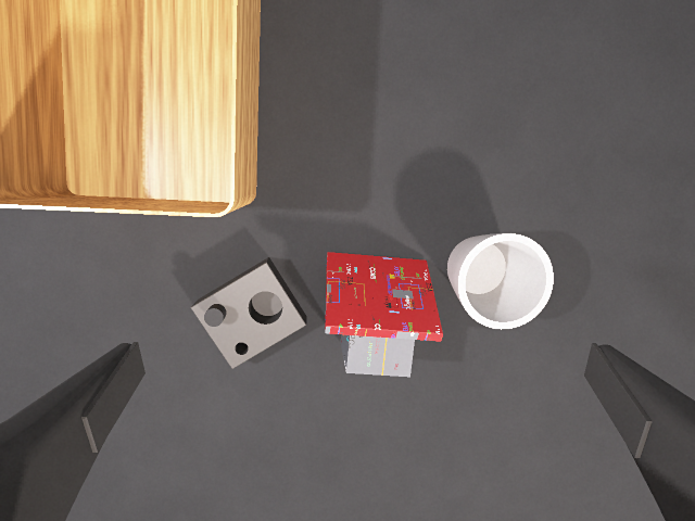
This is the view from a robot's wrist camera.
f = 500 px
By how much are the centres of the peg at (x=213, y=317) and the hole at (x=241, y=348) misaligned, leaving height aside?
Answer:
3.3 centimetres.
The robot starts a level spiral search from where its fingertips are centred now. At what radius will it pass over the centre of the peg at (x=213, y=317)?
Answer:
10.1 centimetres.
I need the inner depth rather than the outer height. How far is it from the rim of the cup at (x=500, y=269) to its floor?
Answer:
5.5 centimetres.
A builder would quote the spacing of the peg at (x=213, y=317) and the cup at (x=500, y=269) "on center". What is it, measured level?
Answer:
20.8 centimetres.
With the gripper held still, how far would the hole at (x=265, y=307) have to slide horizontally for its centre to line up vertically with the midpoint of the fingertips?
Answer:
7.3 centimetres.
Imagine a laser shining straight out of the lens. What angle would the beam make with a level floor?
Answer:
80 deg.
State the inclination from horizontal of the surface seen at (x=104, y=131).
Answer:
0 deg.
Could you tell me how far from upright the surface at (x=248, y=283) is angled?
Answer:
90 deg.
